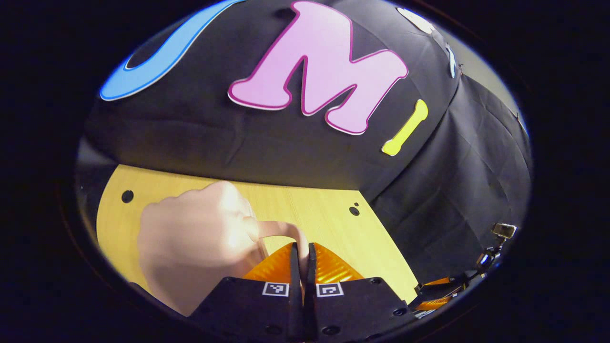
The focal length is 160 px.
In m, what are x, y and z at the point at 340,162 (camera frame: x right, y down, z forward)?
(0.114, -0.048, 0.539)

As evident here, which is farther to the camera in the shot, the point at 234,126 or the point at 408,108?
the point at 408,108

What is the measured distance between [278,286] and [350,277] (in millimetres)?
46

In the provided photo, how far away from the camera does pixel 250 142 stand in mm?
376

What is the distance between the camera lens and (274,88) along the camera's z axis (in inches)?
10.75

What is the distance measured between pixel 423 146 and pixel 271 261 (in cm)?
107.0

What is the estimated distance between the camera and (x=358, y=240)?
1.874 ft

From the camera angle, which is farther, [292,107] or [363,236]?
[363,236]

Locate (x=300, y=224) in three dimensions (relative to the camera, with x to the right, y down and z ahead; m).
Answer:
(-0.029, 0.203, 0.532)

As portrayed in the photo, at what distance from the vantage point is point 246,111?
0.299 metres

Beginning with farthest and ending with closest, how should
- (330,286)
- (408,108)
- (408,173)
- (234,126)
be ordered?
(408,173)
(408,108)
(234,126)
(330,286)

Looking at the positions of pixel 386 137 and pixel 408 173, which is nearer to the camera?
pixel 386 137

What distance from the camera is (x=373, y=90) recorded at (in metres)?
0.316

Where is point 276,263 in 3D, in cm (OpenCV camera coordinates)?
(-2.3, 7.3, 9.3)

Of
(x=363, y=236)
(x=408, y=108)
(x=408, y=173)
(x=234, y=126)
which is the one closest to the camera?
(x=234, y=126)

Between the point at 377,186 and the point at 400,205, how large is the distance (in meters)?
0.301

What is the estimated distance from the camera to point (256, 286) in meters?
0.057

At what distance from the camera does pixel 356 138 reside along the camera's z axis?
451 millimetres

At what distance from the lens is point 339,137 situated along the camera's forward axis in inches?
17.05

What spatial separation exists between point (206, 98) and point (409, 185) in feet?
3.693

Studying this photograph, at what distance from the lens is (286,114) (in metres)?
0.336

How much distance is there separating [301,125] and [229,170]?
0.922 ft

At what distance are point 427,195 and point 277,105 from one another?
1.040m
